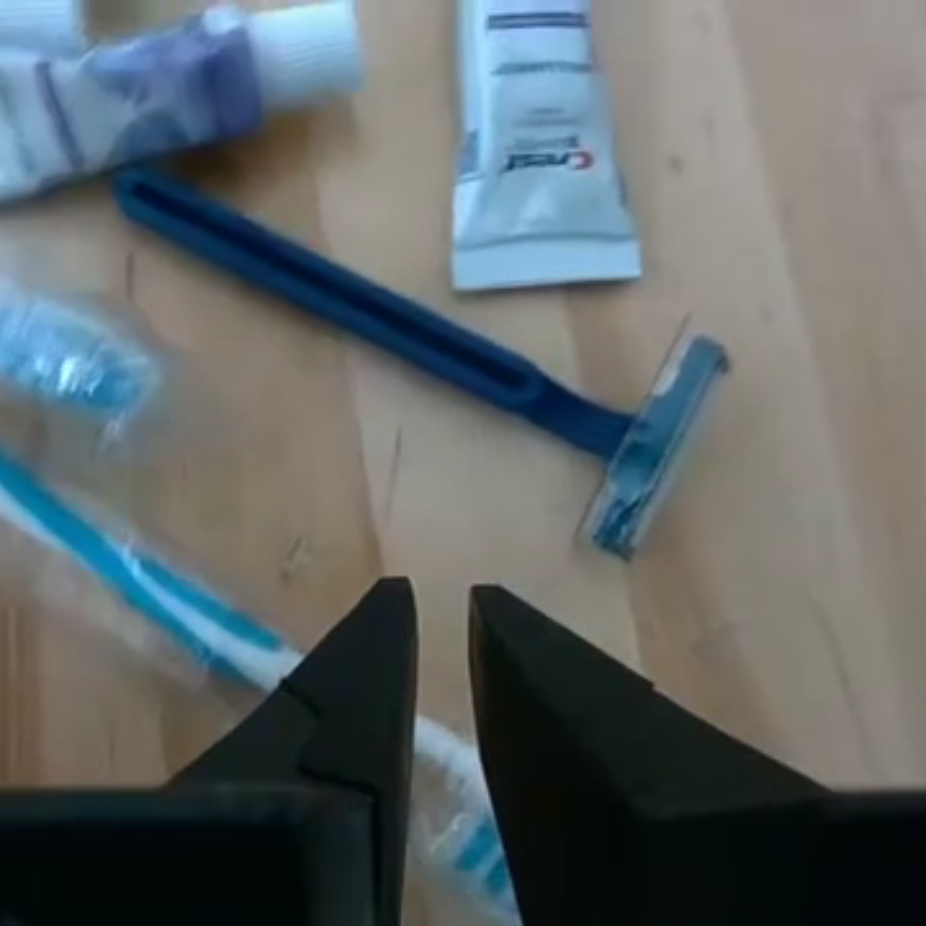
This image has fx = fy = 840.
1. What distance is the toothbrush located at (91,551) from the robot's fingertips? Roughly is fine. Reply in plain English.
Right now, the toothbrush located at (91,551) is 3 in from the gripper tips.
